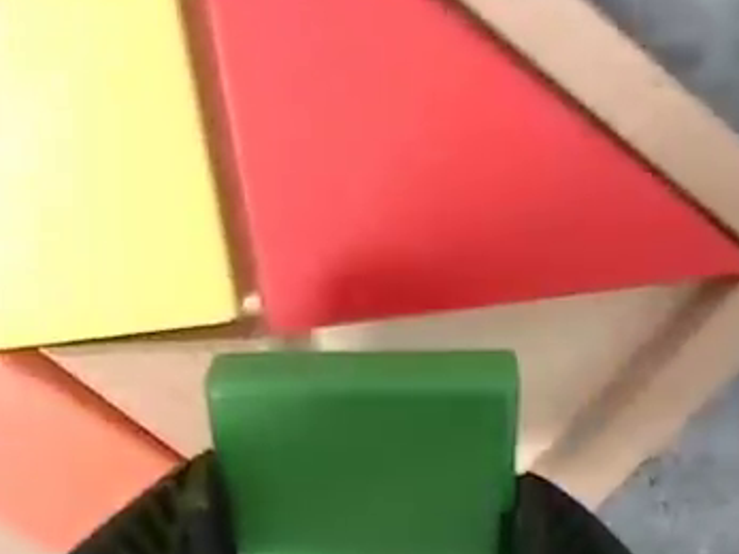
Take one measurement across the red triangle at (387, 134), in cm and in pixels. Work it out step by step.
True size ≈ 4.6 cm
Edges: (259, 286), (479, 26)
Apparent size = √((479 - 259)² + (286 - 26)²) = 341 px
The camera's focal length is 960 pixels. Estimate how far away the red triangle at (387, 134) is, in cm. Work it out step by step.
Depth = focal length × true size / apparent size = 960 × 4.6 / 341 = 13.0 cm
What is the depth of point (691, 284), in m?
0.15
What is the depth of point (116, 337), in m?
0.14
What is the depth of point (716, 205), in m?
0.14
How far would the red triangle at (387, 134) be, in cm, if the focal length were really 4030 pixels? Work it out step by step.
Depth = focal length × true size / apparent size = 4030 × 4.6 / 341 = 54.4 cm
